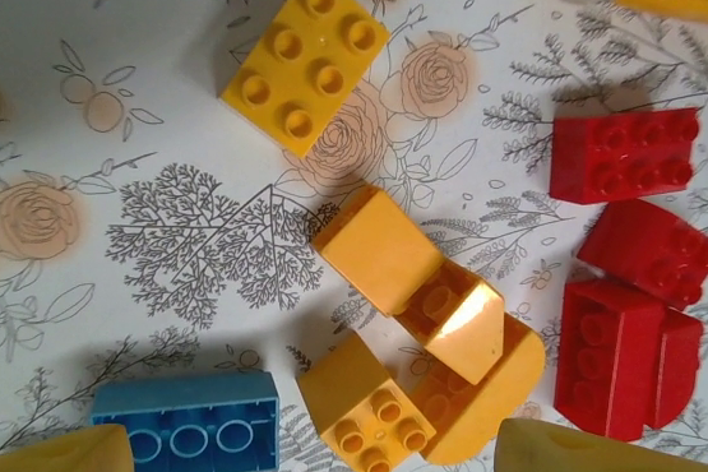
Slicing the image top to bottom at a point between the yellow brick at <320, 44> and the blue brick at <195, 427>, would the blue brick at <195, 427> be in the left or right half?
left
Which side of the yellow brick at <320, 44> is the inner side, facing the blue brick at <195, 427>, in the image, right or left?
left
